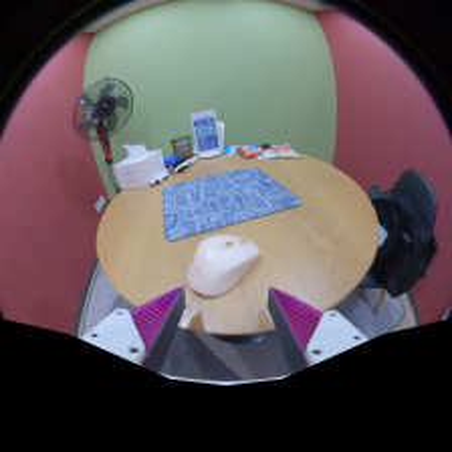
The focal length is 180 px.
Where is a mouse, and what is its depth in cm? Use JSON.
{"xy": [220, 261], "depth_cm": 21.7}
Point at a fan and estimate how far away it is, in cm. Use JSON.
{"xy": [105, 105], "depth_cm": 64.1}
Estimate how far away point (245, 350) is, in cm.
73.1
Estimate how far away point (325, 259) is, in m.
0.246
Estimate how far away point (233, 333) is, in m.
0.178
